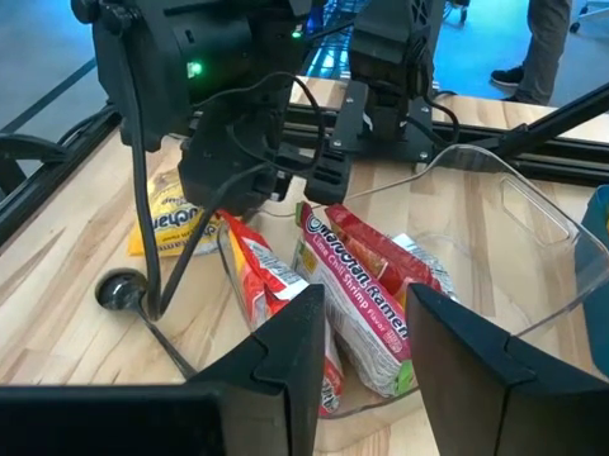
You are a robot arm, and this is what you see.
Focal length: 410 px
[request] Camera-to-spot at (475, 36) range? Give it in mm. No need to be exact. Tell me briefly.
[reply] Maybe 2743 mm.
[request] How long would a straight line from the spot at (475, 36) to the spot at (316, 347) be? Give it in mm. No need to be exact. Tell me briefly.
[reply] About 3204 mm apart.
[request] Say which is more distant from the camera: the spot at (270, 34) or the spot at (508, 43). Answer in a sentence.
[reply] The farther one is the spot at (508, 43).
[request] For the log: distance between the spot at (270, 34) and the spot at (484, 411)? Give it in mm. No need to be exact. Tell me briefly.
[reply] Roughly 241 mm.
